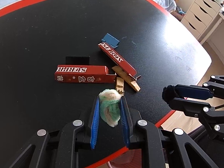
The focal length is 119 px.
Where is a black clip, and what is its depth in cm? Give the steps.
Location: (77, 59)
Edges: (65, 60), (89, 60)
Apparent size = 89 - 65 = 24 px
Actual size ≈ 3.9 cm
Distance = focal length × actual size / apparent size = 119 × 3.9 / 24 = 19.3 cm
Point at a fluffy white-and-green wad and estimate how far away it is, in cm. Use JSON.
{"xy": [109, 107], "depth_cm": 11.4}
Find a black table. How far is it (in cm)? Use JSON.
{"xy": [31, 37], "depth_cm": 20.8}
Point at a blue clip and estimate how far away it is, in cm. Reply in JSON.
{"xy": [111, 40], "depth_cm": 23.0}
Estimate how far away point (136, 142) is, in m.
0.064
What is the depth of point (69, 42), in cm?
21.8
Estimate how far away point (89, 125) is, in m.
0.077
